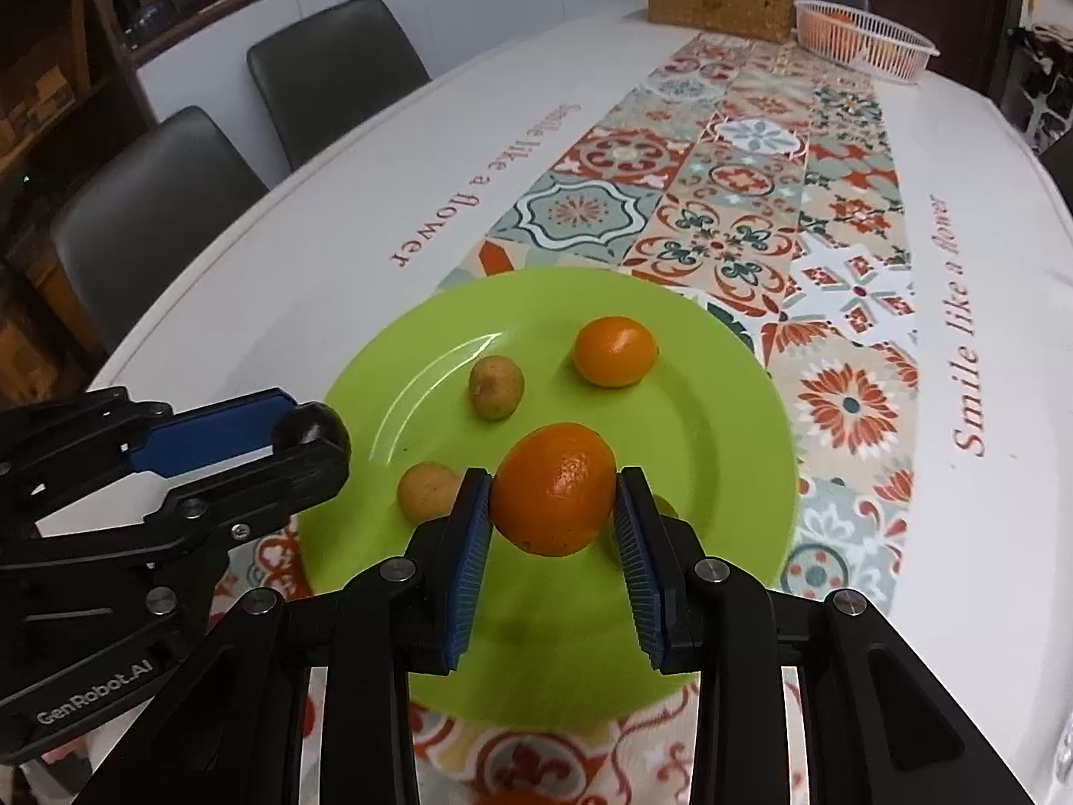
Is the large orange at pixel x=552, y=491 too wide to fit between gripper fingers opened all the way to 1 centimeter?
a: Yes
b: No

a

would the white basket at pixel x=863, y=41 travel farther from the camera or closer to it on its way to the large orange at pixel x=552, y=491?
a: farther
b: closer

b

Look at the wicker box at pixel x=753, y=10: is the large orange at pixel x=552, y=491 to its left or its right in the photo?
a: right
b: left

b

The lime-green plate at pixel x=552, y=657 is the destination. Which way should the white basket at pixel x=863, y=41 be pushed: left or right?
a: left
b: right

a

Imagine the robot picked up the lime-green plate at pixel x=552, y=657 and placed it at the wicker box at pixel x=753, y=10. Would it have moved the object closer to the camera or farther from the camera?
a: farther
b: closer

a

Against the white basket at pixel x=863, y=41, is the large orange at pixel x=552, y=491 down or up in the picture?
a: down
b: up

a

